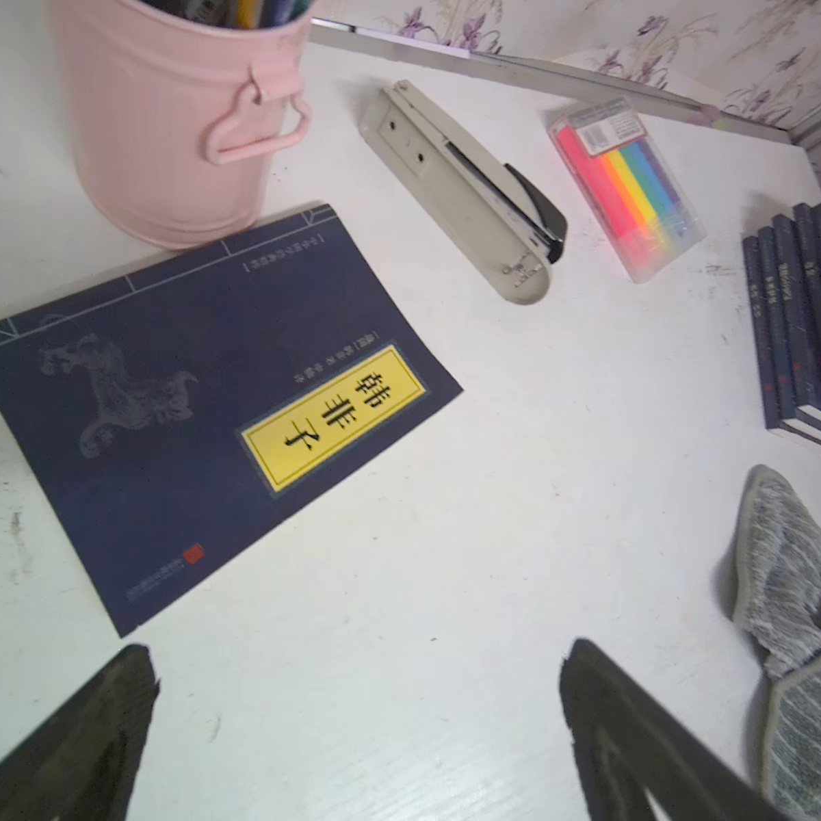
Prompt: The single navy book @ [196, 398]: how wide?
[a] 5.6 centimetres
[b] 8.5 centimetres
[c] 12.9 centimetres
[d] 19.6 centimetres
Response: [c] 12.9 centimetres

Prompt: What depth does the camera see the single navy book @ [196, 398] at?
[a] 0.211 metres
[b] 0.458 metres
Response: [a] 0.211 metres

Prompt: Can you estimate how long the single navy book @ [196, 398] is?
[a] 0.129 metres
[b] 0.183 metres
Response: [b] 0.183 metres

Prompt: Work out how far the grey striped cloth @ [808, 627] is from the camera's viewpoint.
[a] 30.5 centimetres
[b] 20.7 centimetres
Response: [a] 30.5 centimetres

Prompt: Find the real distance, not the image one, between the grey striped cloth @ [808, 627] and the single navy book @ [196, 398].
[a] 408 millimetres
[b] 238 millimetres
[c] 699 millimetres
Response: [a] 408 millimetres

